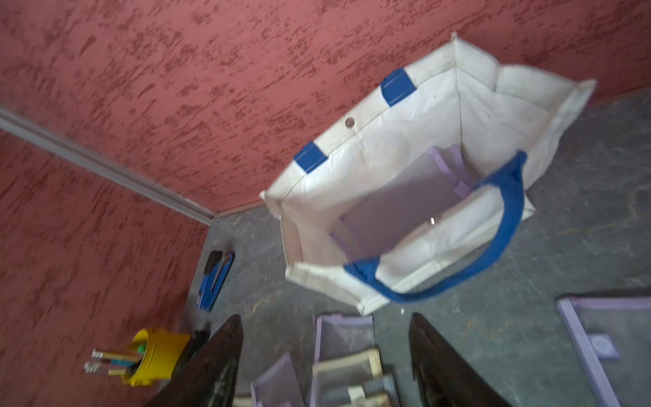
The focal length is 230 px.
<question>From the wrist cam's point of view, where is the canvas bag located at (502, 111) relative to the gripper's aim, horizontally and vertically? Tell me briefly.</question>
<answer>19.9 centimeters to the right and 5.7 centimeters up, then it's aligned.</answer>
<question>how far in front of the tool tip is the canvas bag located at (502, 111), along the approach
Tell me briefly.</question>
<answer>Looks like 20.4 centimeters.</answer>
